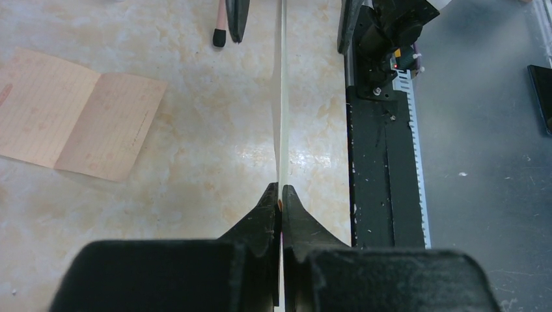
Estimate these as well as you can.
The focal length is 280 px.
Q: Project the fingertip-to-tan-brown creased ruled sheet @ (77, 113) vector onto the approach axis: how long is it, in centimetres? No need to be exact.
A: 19 cm.
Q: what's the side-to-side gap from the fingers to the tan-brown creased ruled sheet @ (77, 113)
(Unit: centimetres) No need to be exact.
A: 26 cm left.
